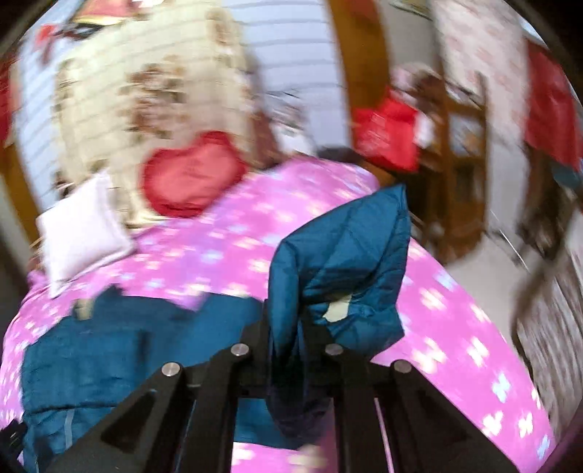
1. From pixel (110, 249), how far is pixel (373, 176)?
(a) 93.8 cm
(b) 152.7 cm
a
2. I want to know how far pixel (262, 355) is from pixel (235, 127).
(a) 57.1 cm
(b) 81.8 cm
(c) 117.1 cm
b
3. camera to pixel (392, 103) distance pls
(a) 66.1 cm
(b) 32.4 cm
a
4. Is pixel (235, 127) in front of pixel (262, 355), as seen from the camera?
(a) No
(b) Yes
a
